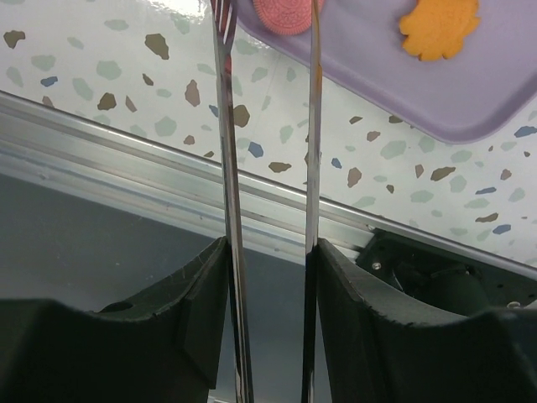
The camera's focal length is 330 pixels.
Direction to move the gripper sideways, away from the orange cookie: left.
To sit at the horizontal centre of the frame, the tray at pixel (459, 98) should move left.
For the tray at pixel (459, 98) versus the orange cookie in the camera frame, the vertical direction is down.
